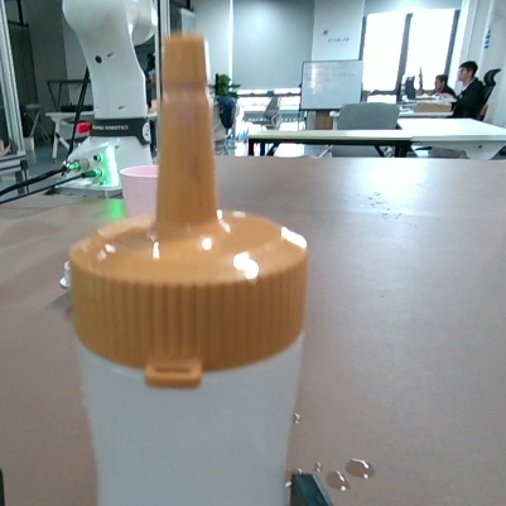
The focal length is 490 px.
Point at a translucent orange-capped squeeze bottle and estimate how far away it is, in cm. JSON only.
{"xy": [189, 290], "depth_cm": 8.8}
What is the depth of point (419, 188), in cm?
100.9
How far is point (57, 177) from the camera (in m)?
1.033
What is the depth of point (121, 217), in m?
0.820
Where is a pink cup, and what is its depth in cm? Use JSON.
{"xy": [139, 179], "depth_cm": 44.3}
